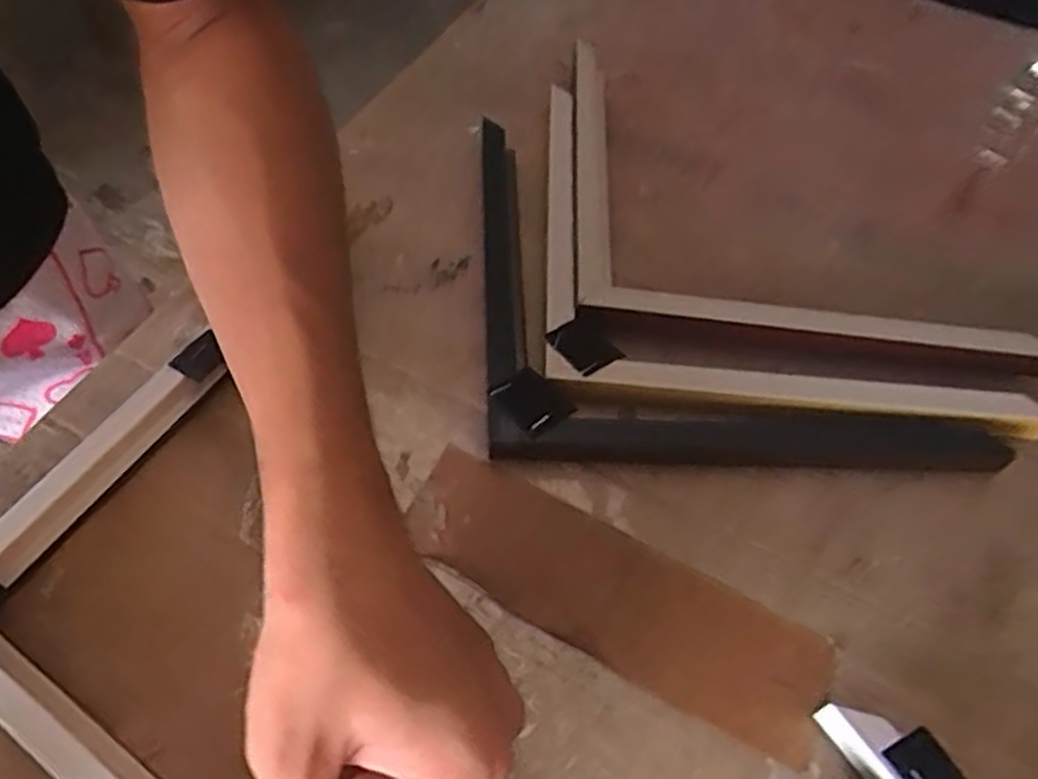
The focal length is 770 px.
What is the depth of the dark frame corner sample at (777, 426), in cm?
36.5
